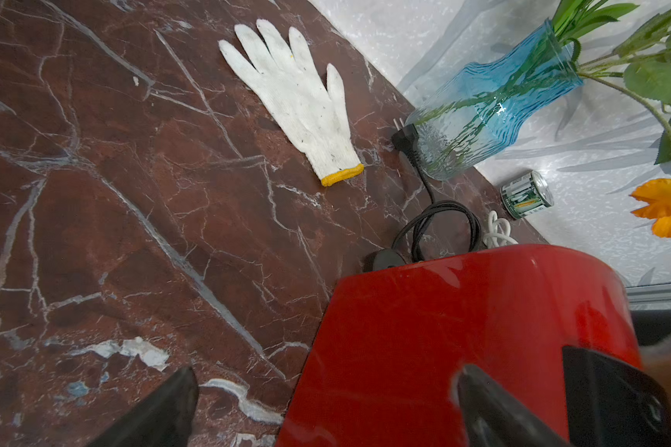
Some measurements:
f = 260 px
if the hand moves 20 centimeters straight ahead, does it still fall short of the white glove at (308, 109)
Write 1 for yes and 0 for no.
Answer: 1
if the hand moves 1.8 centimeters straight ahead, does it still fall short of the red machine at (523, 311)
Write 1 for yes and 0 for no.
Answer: 1
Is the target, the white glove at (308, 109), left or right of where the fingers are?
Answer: That's left.
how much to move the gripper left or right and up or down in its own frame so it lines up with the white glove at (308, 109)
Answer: It's 2.1 centimeters to the left and 6.9 centimeters up in the gripper's frame.
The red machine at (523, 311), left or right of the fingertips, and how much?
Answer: Looks like 9.7 centimeters to the right.
